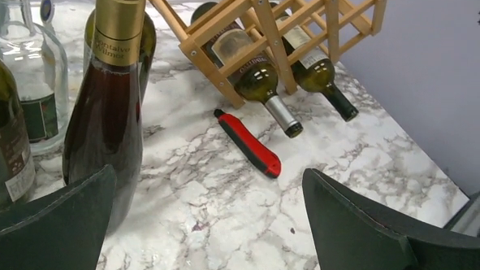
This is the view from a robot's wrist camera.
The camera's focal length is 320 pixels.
(1) For a vector drawn from the label at 40,114 to the wine bottle at 255,81 in image coordinates, does its horizontal component point right or left?
Options: right | left
Solution: right
(2) Would the left-right distance between the wine bottle at 255,81 and the label at 40,114 start shrinking if the wine bottle at 255,81 rolled toward the left of the picture?
Options: no | yes
Solution: yes
(3) Would the light wooden wine rack at 329,10 have to move leftward in the picture to reach its centre?
Options: no | yes
Solution: yes
